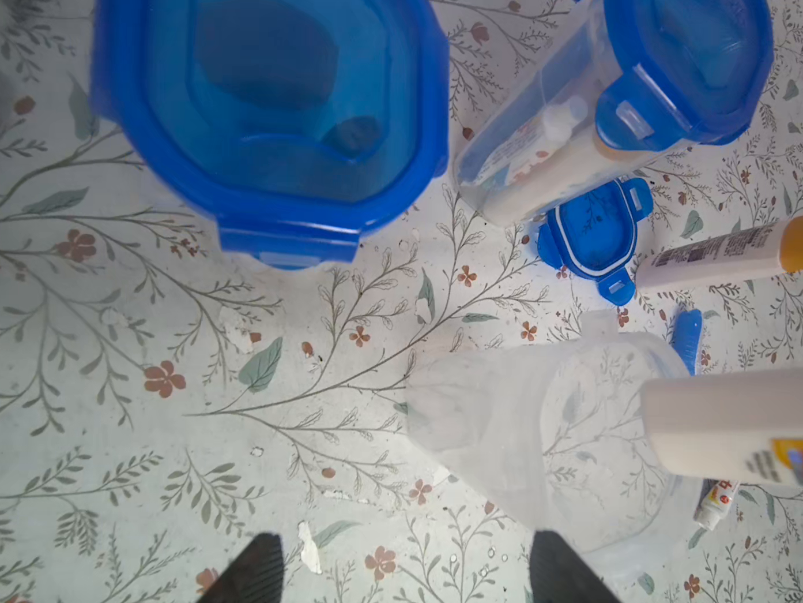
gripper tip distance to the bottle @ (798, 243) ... 28 cm
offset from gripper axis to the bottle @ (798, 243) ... right: 23 cm / up: 3 cm
